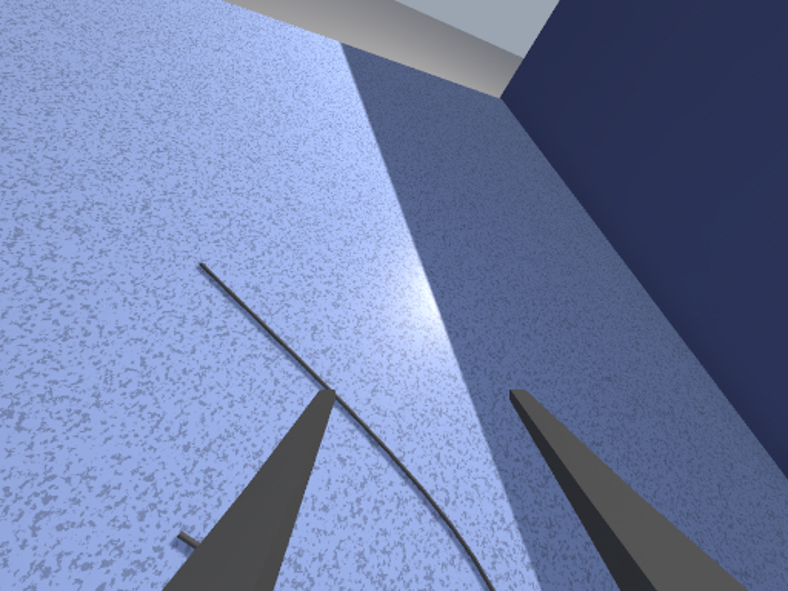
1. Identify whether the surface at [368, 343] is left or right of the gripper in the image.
Left
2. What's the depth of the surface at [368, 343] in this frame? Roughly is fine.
34 centimeters
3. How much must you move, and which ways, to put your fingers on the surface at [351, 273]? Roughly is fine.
6 centimeters left, then 1 centimeter up, then 26 centimeters forward
